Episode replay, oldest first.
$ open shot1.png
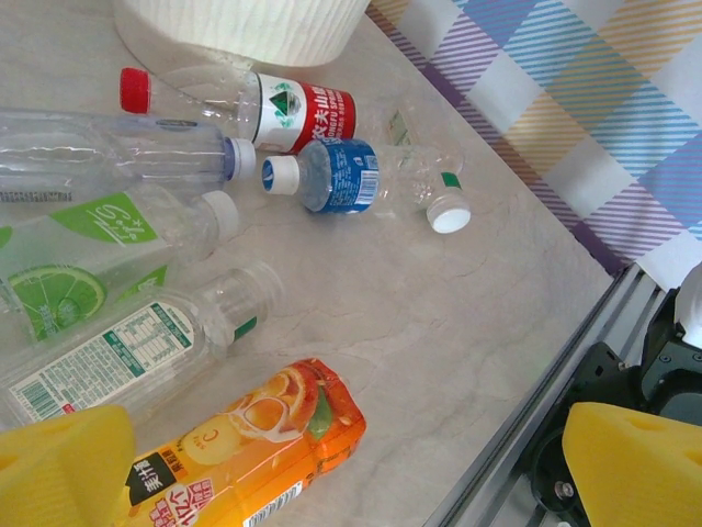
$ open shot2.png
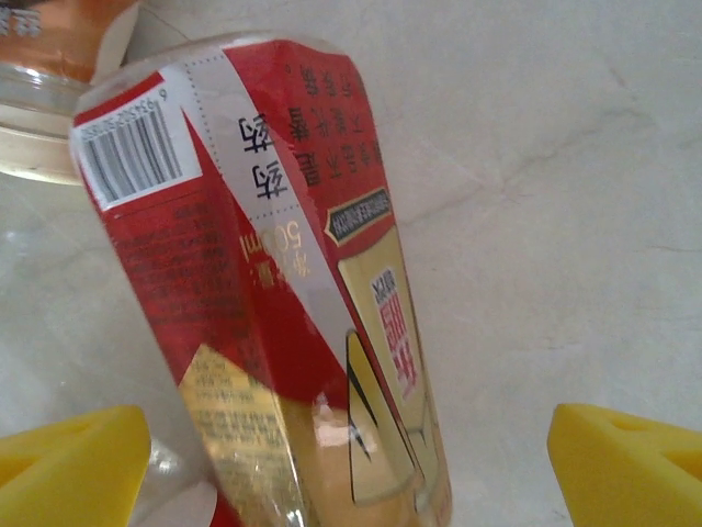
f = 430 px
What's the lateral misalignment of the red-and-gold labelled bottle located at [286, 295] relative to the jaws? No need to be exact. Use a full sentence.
The side-to-side move that centers the gripper on the red-and-gold labelled bottle located at [286, 295] is 13 mm left.
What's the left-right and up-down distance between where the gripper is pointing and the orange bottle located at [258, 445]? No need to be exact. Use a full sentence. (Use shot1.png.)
To line the gripper up with the orange bottle located at [258, 445], it should move 42 mm left and 94 mm down.
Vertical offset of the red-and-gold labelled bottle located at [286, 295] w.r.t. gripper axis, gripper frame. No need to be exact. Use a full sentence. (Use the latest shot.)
Viewed through the wrist-mounted camera, the red-and-gold labelled bottle located at [286, 295] is displaced vertically from the gripper's boresight by 28 mm up.
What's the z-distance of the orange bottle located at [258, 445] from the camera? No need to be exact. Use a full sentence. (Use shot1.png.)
The orange bottle located at [258, 445] is at a depth of 204 mm.
